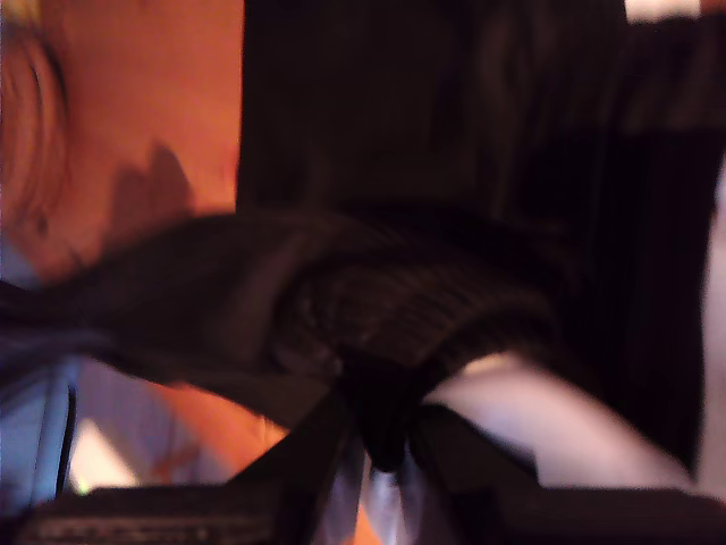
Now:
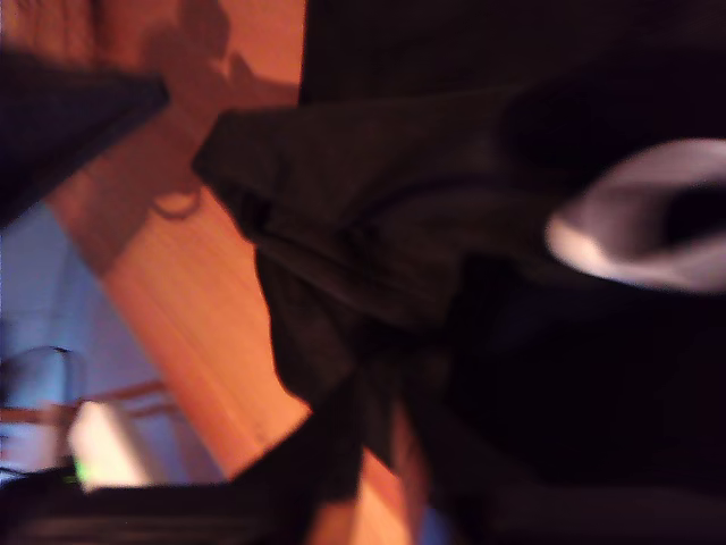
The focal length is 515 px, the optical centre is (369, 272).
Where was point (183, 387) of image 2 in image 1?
[167, 399]
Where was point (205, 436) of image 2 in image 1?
[190, 435]
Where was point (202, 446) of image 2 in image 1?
[188, 445]
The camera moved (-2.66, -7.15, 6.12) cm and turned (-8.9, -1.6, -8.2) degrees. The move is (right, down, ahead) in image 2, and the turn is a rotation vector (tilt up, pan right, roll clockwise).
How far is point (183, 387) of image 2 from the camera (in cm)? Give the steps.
In image 1: (167, 399)
Lens distortion: small
Corrected for the turn = (167, 399) rotated by (8.9, 1.6, 8.2) degrees = (178, 288)
Disparity in y = 288 − 387 = -99 px
Pixels from centre = 288 − 272 = 16 px
Depth = (focal length × move down − pixels from centre × move ahead) ÷ disparity = (515 × (-7.15) − 16 × 6.12) ÷ (-99) = (-3682.25 − 97.92) ÷ (-99) = -3780.17 ÷ (-99) = 38.2 cm
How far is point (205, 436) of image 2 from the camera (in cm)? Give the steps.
In image 1: (190, 435)
Lens distortion: small
Corrected for the turn = (190, 435) rotated by (8.9, 1.6, 8.2) degrees = (196, 325)
Disparity in y = 325 − 436 = -111 px
Pixels from centre = 325 − 272 = 53 px
Depth = (focal length × move down − pixels from centre × move ahead) ÷ disparity = (515 × (-7.15) − 53 × 6.12) ÷ (-111) = (-3682.25 − 324.36) ÷ (-111) = -4006.61 ÷ (-111) = 36.1 cm
